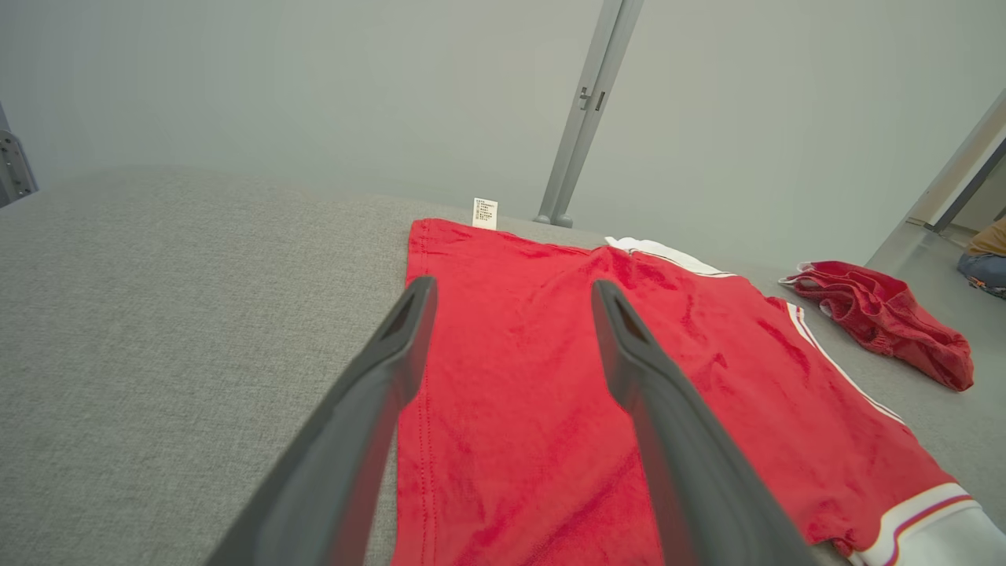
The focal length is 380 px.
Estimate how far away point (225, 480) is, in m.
0.17
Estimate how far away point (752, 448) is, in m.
0.24
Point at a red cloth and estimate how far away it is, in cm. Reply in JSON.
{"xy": [868, 299], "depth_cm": 39.9}
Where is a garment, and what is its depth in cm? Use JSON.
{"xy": [522, 482], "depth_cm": 19.1}
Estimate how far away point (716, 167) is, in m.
0.81
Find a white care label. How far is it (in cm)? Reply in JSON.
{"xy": [483, 215], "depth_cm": 38.4}
